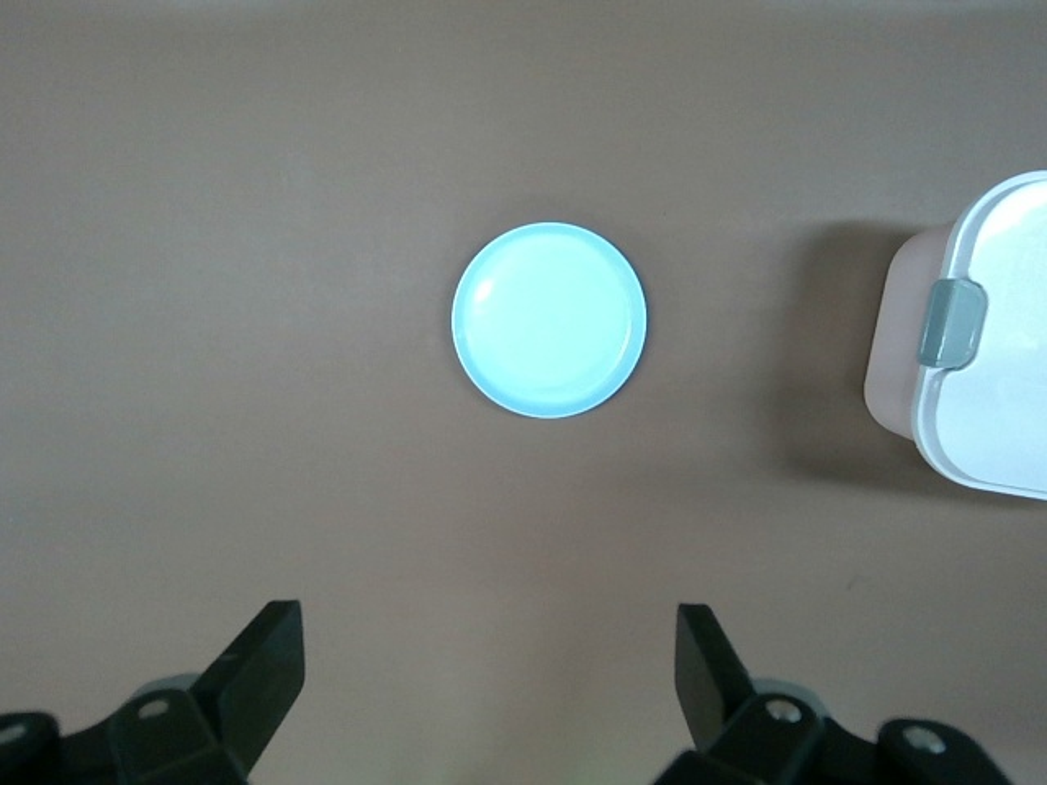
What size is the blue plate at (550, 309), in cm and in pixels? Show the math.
Actual size ≈ 18.5 cm
Edge pixels: (548, 223), (548, 417)
Size in pixels = 417 - 223 = 194 px
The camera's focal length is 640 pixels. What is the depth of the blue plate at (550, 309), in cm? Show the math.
Depth = focal length · actual size / size in pixels = 640 · 18.5 / 194 = 61.0 cm
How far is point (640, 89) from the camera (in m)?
0.593
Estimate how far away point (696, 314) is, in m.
0.619
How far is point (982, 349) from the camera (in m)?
0.465
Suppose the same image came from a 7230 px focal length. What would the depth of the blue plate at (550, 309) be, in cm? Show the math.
Depth = focal length · actual size / size in pixels = 7230 · 18.5 / 194 = 689.5 cm
